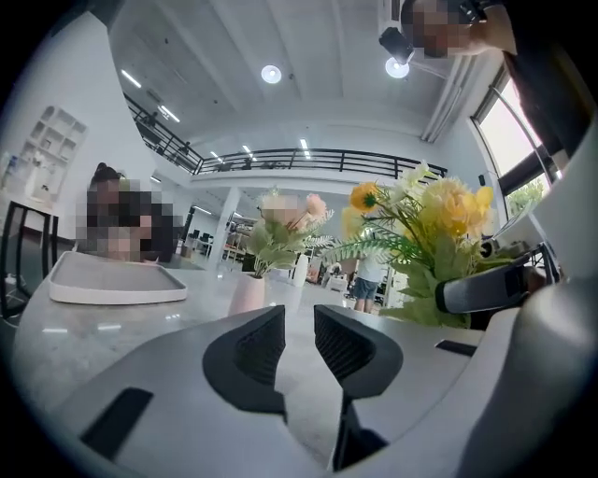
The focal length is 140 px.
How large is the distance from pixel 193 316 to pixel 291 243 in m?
0.263

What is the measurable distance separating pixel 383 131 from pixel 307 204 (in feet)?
14.840

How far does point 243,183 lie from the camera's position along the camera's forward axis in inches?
127.44

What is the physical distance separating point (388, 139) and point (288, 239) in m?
4.563

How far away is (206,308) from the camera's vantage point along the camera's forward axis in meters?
0.288

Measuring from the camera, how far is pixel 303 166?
10.373ft

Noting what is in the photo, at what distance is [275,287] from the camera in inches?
28.92

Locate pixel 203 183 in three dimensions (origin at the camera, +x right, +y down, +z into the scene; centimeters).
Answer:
(-290.6, -166.0, 360.9)

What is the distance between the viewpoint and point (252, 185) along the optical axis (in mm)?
3164

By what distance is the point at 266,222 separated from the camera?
0.763 ft

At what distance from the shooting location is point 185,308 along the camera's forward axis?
249 mm

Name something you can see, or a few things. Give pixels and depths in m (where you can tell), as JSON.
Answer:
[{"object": "tray", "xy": [118, 280]}, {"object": "vase", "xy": [248, 291], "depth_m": 0.206}]

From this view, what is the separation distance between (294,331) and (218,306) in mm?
208

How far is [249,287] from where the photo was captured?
0.682ft

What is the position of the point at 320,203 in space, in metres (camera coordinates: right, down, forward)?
(0.036, -0.059, 0.236)
